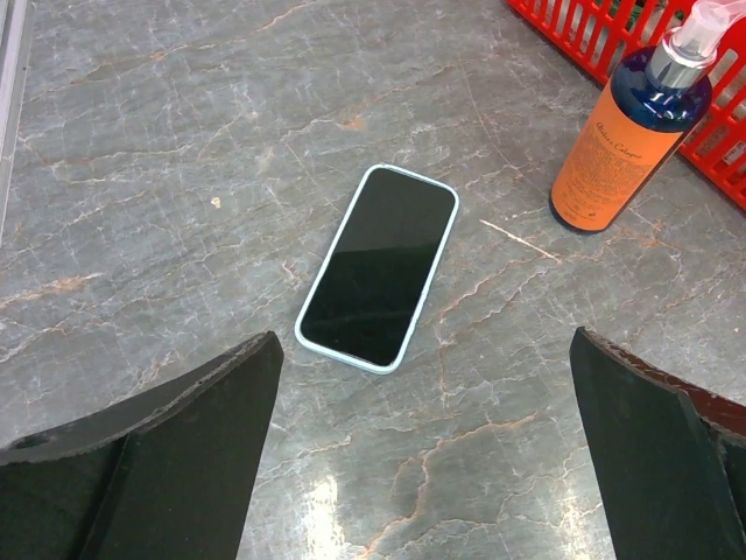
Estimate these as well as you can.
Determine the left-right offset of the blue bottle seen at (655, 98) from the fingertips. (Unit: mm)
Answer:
With respect to the gripper tips, the lateral displacement of the blue bottle seen at (655, 98) is 122 millimeters right.
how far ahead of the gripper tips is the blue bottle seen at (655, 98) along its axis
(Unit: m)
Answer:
Moving straight along its axis, the tool tip reaches the level of the blue bottle seen at (655, 98) after 0.165 meters.
